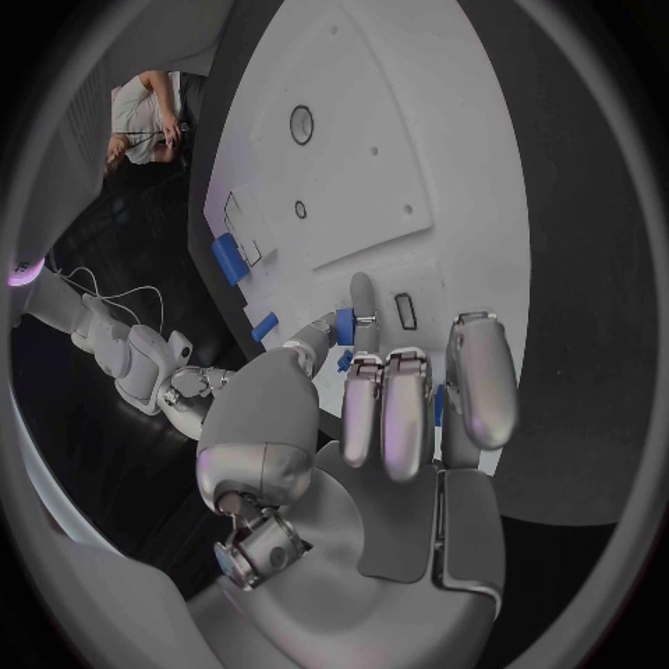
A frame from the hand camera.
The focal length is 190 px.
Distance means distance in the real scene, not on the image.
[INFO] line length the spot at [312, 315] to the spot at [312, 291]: 4 centimetres
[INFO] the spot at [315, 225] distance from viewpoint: 13 centimetres
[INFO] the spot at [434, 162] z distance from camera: 7 centimetres
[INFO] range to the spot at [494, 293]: 8 centimetres
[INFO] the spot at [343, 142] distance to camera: 8 centimetres
